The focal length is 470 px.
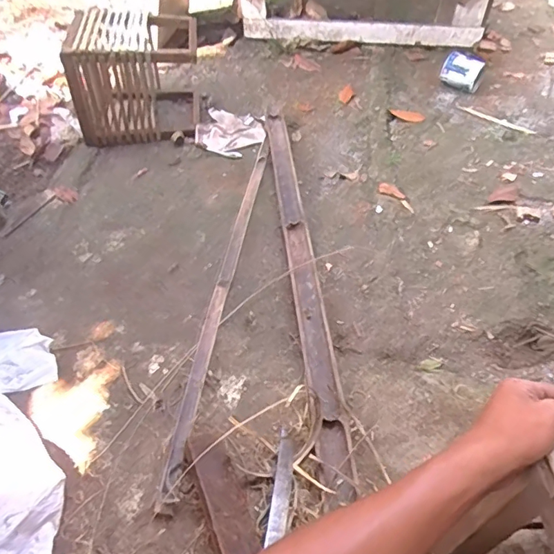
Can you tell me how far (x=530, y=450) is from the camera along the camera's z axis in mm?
385

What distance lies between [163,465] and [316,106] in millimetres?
1275

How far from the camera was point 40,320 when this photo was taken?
3.392ft

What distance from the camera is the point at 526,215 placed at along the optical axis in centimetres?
124.2

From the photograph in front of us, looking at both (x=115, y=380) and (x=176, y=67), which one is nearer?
(x=115, y=380)

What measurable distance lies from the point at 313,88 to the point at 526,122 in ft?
2.417

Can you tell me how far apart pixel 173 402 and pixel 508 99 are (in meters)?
1.525

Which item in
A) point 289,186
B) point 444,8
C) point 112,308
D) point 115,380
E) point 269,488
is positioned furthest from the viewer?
point 444,8

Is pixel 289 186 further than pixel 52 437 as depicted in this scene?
Yes

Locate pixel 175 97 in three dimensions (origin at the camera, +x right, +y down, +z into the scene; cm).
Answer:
(-36.2, -63.6, 165.1)

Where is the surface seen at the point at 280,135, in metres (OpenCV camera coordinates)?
(0.012, -0.448, 1.478)

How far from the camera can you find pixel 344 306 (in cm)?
104.9

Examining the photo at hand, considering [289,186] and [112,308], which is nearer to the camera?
[112,308]

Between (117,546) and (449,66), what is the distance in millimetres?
1725

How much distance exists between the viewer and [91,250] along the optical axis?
1.197 m

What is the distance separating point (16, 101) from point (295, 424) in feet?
5.076

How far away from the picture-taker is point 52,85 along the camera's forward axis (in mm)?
1697

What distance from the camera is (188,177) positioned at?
138.8 cm

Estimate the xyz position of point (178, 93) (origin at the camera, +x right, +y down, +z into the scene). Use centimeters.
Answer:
(-35.1, -65.5, 166.0)

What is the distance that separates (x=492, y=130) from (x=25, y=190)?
4.764 ft

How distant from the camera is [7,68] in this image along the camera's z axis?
173.7 centimetres

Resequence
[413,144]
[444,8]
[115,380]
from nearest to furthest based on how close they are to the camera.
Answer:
[115,380] < [413,144] < [444,8]

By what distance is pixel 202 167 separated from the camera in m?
1.421
